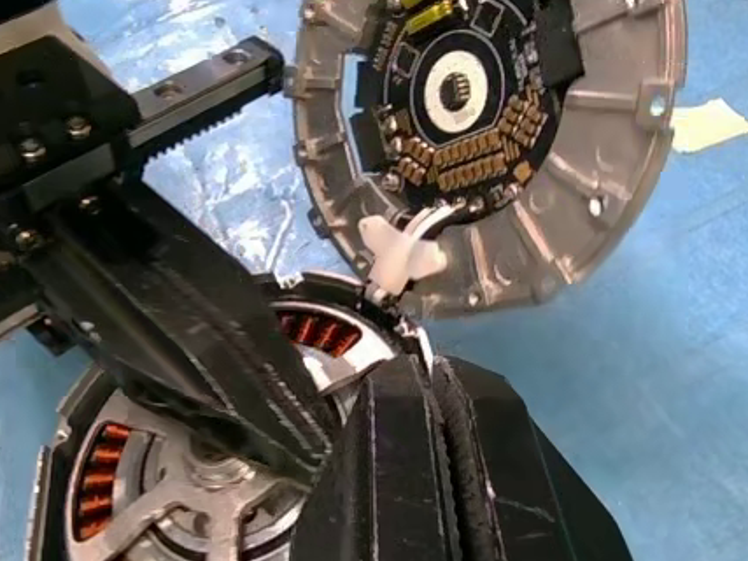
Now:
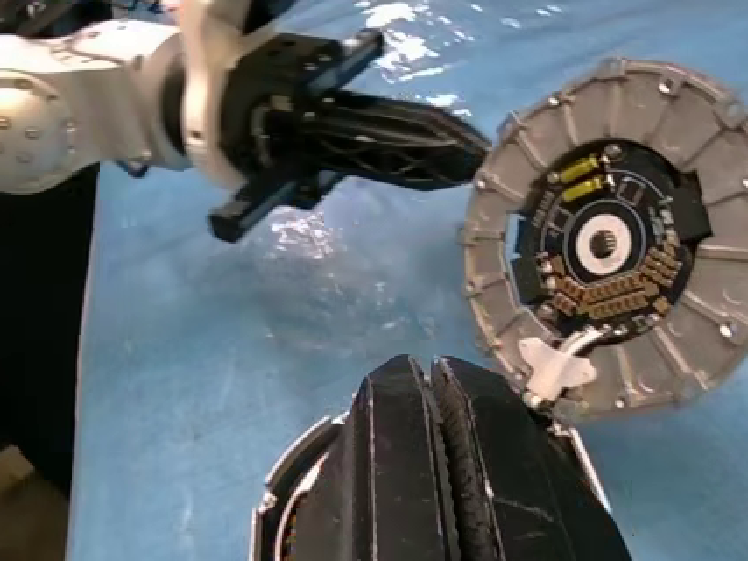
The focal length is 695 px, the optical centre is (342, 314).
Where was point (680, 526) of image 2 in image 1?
[549, 433]
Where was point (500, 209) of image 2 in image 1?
[333, 49]
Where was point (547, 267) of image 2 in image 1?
[391, 124]
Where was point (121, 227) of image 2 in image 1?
out of view
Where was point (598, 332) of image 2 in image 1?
[450, 207]
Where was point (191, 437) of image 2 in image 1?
hidden
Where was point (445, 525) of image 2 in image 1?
on the gripper
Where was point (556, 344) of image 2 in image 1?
[402, 224]
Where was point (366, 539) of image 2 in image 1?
on the gripper
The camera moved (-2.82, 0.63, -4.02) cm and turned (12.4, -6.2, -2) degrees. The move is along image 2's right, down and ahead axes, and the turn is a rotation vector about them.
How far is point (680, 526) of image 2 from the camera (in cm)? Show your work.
Match in image 1: (549, 433)
Lens distortion: small
Without the rotation = (549, 433) rotated by (-12.4, 6.2, 2) degrees = (644, 615)
Shift in y = 615 - 526 = 89 px
Pixels from centre = 615 - 314 = 301 px
Depth = (focal length * move down - pixels from centre * move ahead) / shift = (695 * 0.63 - 301 * (-4.02)) / 89 = (437.85 - (-1210.02)) / 89 = 1647.87 / 89 = 18.5 cm
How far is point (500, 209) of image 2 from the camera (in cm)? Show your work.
Match in image 1: (333, 49)
Lens distortion: small
Without the rotation = (333, 49) rotated by (-12.4, 6.2, 2) degrees = (413, 211)
Shift in x = 413 - 500 = -87 px
Pixels from centre = 413 - 342 = 71 px
Depth = (focal length * move right - pixels from centre * move ahead) / shift = (695 * (-2.82) - 71 * (-4.02)) / (-87) = (-1959.9 - (-285.42)) / (-87) = -1674.48 / (-87) = 19.2 cm
